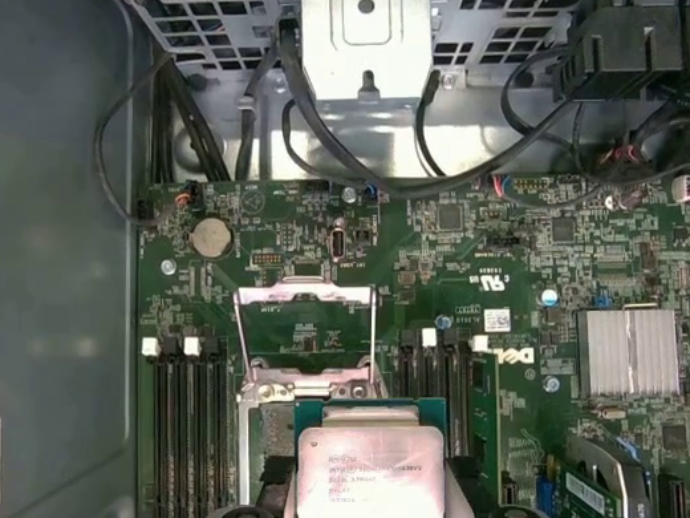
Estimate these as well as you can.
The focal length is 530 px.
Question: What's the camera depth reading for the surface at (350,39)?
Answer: Estimated at 19.7cm.

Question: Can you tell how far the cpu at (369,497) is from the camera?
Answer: 14.9cm from the camera.

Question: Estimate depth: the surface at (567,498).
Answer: It's about 23.1cm away.

